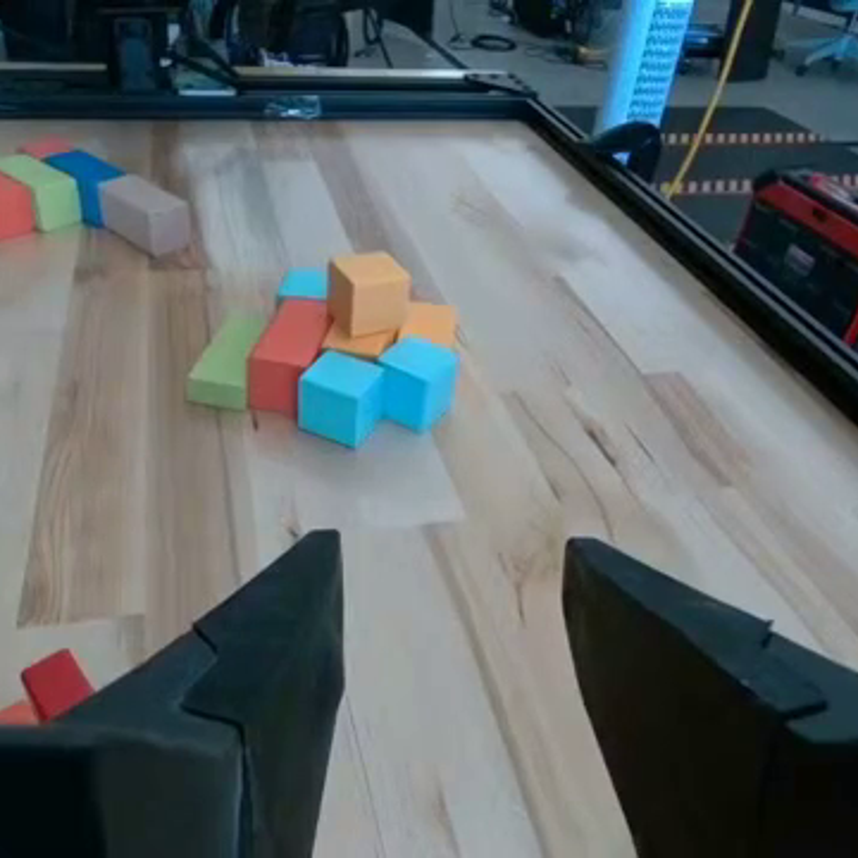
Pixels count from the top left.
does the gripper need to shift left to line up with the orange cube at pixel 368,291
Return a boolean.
True
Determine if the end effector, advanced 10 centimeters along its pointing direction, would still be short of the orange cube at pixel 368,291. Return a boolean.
True
